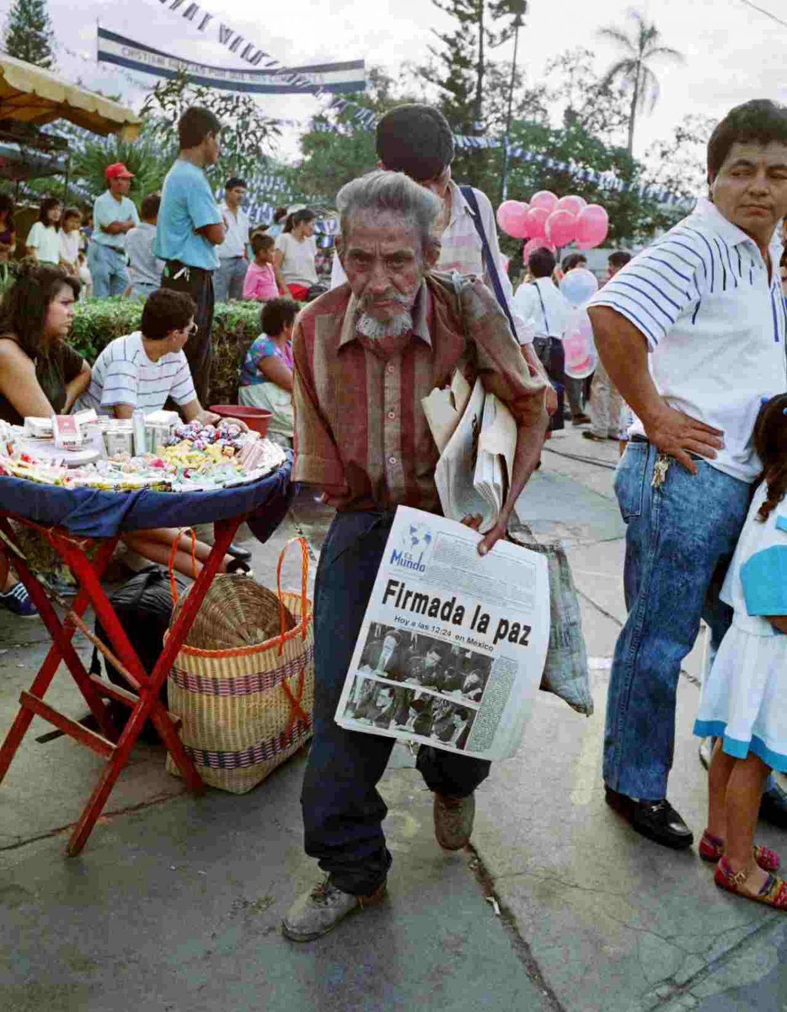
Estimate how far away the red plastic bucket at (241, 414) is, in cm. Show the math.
Endpoints: (211, 406), (267, 432)
Real size ≈ 36.0 cm
Size in the image = sqrt((267 - 211)^2 + (432 - 406)^2) = 62 px
Focal length ≈ 860 px
Depth = focal length * real size / size in the image = 860 * 36.0 / 62 = 499.4 cm
